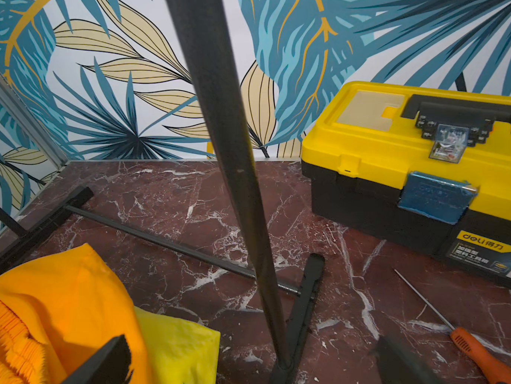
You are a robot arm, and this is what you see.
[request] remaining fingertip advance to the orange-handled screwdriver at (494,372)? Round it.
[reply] About 11 cm.
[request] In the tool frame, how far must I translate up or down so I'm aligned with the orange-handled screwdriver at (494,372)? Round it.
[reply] Down: 19 cm.
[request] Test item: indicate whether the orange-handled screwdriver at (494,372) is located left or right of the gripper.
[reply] Right.
